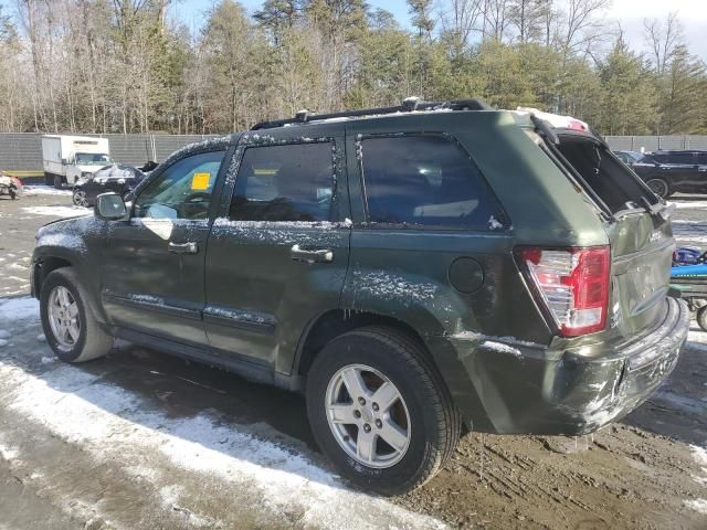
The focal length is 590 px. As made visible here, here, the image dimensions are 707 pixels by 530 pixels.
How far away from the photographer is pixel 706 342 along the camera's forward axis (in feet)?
16.9

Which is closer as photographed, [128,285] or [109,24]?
[128,285]

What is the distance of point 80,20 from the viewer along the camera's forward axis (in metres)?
45.2

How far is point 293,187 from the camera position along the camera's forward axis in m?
3.33

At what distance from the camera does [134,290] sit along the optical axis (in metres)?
4.16

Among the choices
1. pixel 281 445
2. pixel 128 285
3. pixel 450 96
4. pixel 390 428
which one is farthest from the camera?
pixel 450 96

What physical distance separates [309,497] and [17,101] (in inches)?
1944

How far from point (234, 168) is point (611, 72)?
5025 centimetres

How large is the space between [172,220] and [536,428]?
8.48 ft

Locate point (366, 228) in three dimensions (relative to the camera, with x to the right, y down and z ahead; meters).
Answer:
(0.06, -0.18, 2.92)

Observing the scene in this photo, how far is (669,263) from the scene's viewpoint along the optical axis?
3459mm

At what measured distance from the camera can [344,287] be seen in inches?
115

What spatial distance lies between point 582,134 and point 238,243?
2013 mm

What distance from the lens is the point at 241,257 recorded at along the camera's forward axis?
3412mm

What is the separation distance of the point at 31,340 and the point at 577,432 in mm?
4931

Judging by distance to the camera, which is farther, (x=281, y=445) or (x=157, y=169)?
(x=157, y=169)

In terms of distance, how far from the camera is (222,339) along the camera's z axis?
11.9ft

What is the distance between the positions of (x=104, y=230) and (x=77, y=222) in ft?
1.57

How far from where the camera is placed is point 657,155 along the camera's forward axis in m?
20.0

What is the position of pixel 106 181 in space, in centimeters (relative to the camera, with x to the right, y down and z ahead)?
(-860, -291, 2058)

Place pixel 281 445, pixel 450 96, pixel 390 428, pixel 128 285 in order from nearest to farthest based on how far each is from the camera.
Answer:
pixel 390 428, pixel 281 445, pixel 128 285, pixel 450 96

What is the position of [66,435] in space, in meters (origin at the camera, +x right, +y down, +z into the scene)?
(-1.77, 1.06, 3.65)
